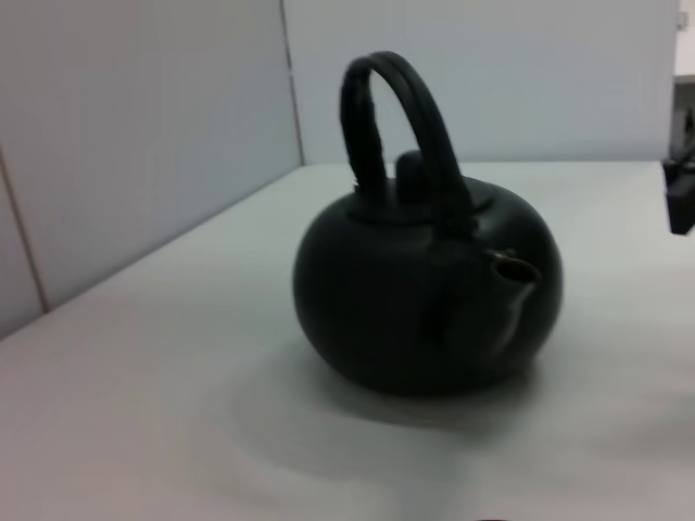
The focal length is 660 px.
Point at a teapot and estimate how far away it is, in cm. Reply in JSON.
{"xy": [426, 305], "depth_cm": 27.5}
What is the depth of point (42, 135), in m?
0.450
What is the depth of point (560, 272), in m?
0.313
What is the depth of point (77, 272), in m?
0.489
